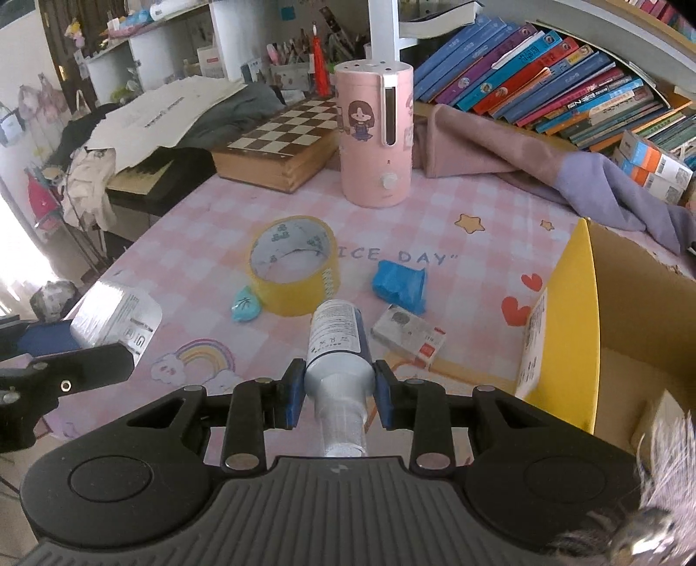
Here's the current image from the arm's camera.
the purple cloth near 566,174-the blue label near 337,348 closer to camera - the blue label
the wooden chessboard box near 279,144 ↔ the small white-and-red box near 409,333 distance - 12.1 in
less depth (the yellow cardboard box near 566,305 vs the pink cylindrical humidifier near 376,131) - the yellow cardboard box
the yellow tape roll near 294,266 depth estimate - 12.7 in
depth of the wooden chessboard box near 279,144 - 15.8 in
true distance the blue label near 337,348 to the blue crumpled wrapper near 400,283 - 6.3 in
